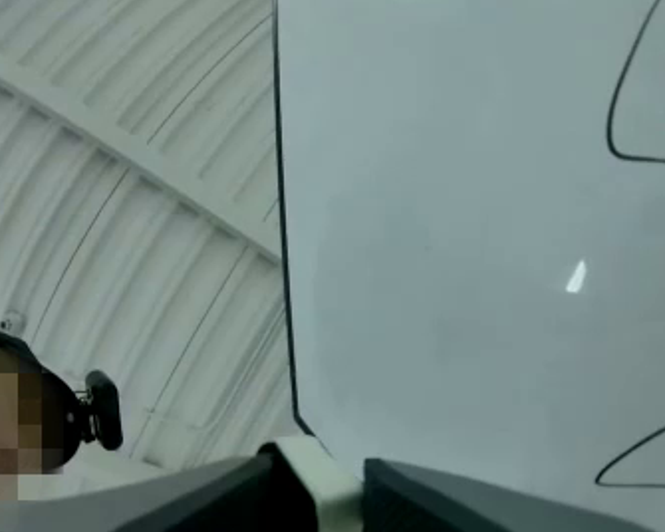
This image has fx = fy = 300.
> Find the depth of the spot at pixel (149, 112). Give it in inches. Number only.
54
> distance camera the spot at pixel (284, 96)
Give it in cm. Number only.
43
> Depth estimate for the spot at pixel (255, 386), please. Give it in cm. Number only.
167
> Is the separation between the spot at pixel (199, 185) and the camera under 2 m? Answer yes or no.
yes
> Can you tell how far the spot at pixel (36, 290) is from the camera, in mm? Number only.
1123
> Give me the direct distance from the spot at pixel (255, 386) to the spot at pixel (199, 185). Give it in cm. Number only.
118
